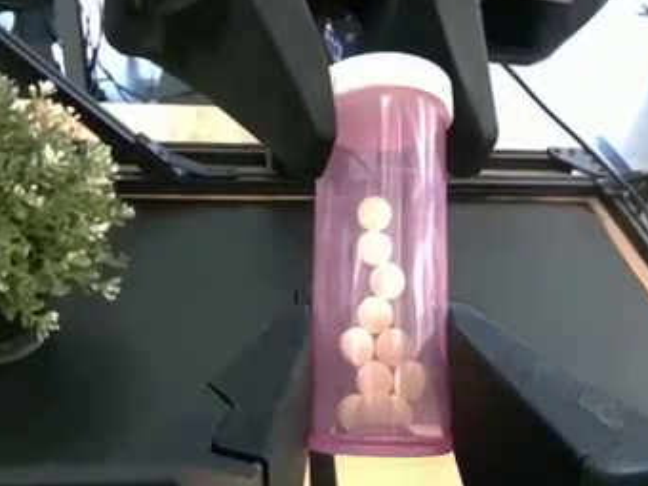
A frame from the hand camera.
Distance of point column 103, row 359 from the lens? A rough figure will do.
49 cm.

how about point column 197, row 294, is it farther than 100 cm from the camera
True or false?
False.

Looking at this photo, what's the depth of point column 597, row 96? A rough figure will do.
305 cm.

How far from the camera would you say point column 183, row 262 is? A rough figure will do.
59 cm.

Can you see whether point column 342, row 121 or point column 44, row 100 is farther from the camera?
Point column 44, row 100.

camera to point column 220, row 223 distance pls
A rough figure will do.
64 cm.

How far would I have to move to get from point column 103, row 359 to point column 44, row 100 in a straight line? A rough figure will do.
20 cm.

